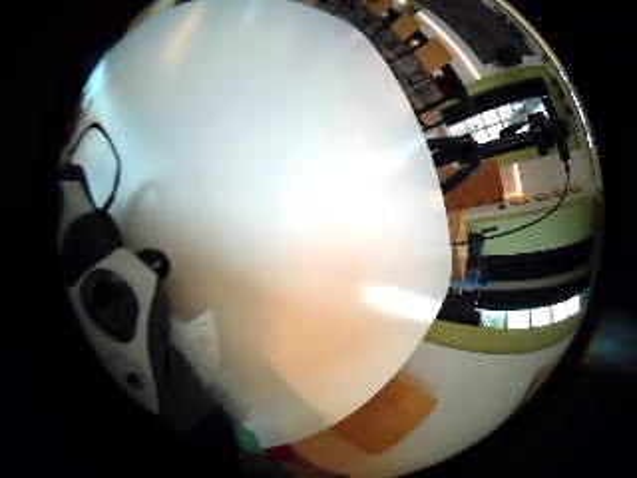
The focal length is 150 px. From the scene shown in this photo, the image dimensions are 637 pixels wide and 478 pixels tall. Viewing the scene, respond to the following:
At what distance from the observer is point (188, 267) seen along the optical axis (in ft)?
0.109
